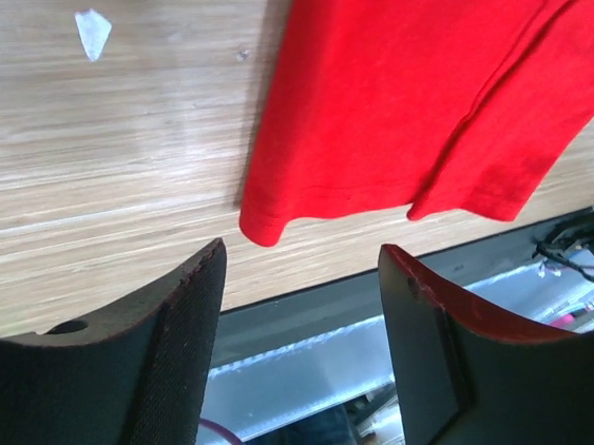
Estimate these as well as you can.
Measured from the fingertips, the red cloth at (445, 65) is 10.5 cm away.
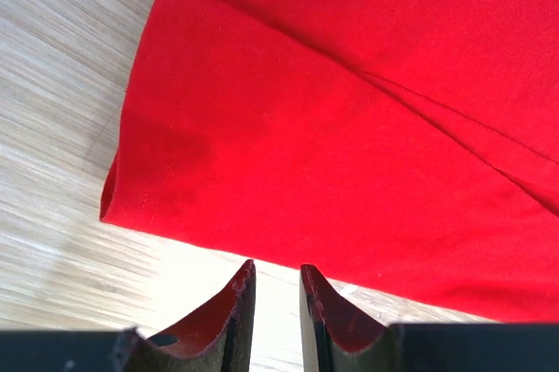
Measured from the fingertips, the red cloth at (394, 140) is 8.2 cm away.
